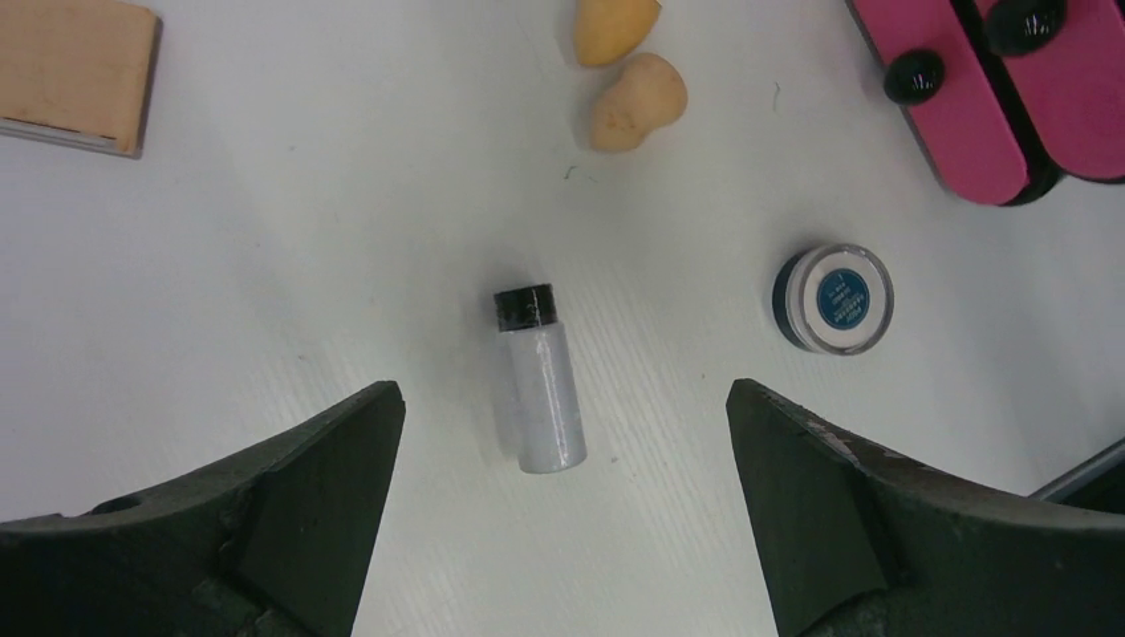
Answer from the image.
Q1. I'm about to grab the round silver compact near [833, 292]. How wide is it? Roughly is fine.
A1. 0.07 m.

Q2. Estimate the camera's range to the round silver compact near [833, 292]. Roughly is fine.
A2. 0.32 m.

